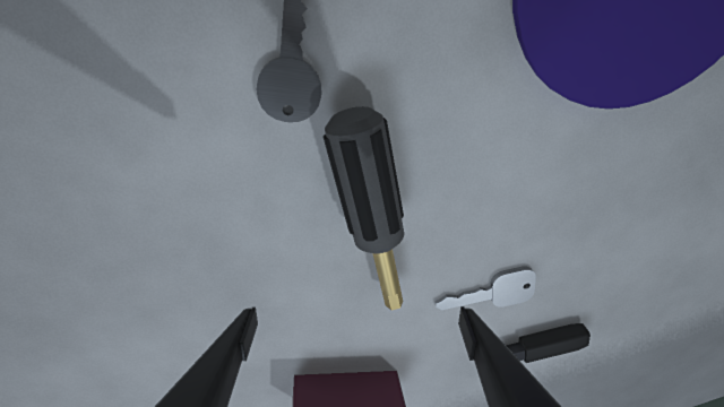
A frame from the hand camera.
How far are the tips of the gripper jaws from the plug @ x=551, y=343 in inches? 6.4
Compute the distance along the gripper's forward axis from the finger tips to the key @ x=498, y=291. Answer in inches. 3.1
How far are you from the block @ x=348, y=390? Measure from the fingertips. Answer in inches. 5.0
